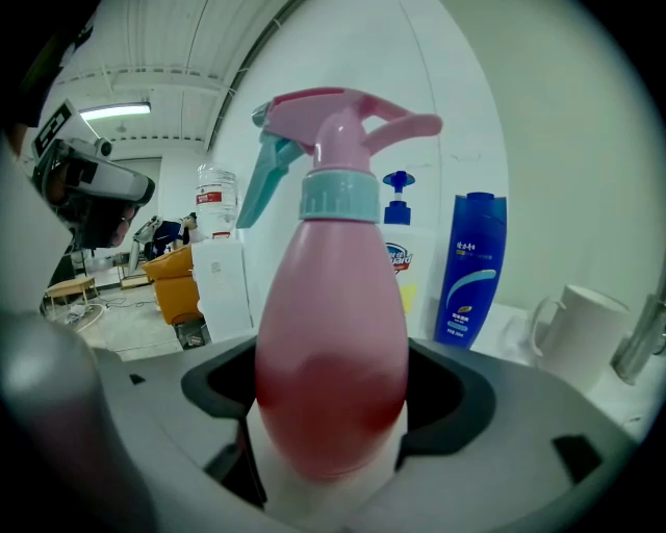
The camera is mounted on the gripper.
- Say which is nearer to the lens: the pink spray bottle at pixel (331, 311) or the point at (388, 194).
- The pink spray bottle at pixel (331, 311).
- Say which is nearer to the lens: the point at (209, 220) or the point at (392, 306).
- The point at (392, 306).
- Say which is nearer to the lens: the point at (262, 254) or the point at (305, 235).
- The point at (305, 235).
